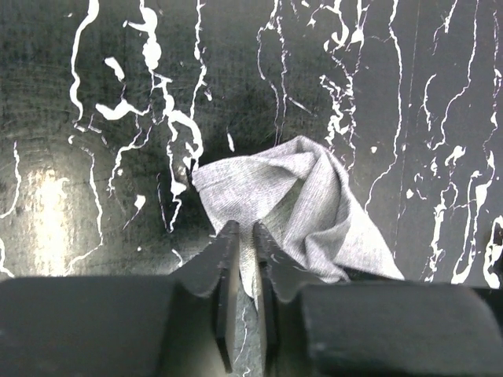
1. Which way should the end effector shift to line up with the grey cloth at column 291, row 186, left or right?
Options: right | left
right
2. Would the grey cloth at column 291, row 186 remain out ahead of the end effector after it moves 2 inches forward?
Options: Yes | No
No
